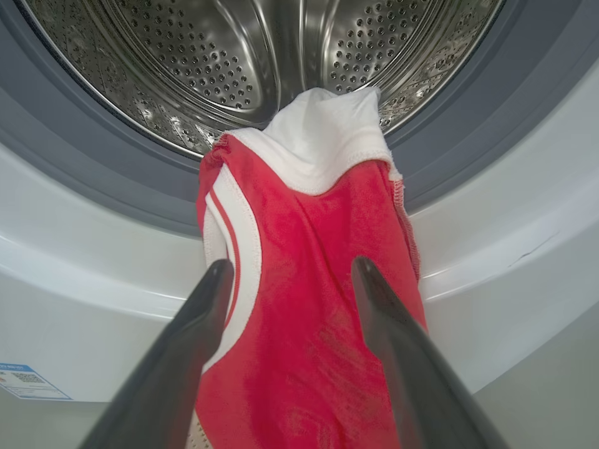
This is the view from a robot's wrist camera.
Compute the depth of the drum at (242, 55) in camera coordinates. 46.2 centimetres
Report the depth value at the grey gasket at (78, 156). 17.3 centimetres
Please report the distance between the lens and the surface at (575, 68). 14.0 centimetres
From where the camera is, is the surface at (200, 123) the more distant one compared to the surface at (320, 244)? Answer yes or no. Yes
